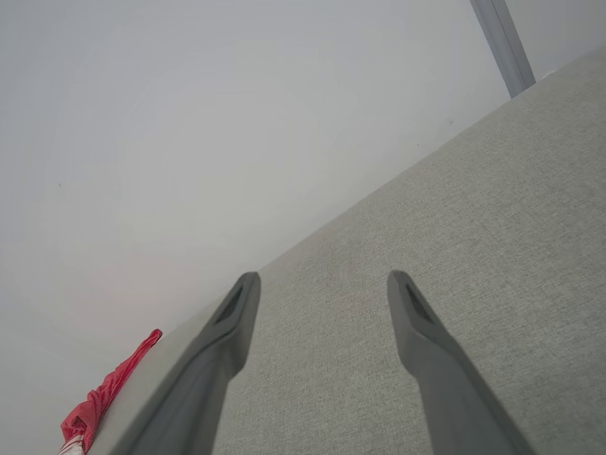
Along the camera's viewing axis, the point at (x=84, y=261) is 74cm out.
Along the camera's viewing axis, the point at (x=346, y=410) is 22cm out.
Along the camera's viewing axis, the point at (x=168, y=82) is 54cm out.
Along the camera's viewing axis, the point at (x=346, y=167) is 60cm out.
Along the camera's viewing axis, the point at (x=65, y=309) is 83cm out.
Along the camera's viewing axis, the point at (x=412, y=87) is 52cm out.
Straight-line distance, the point at (x=494, y=191) to the point at (x=346, y=410): 22cm.
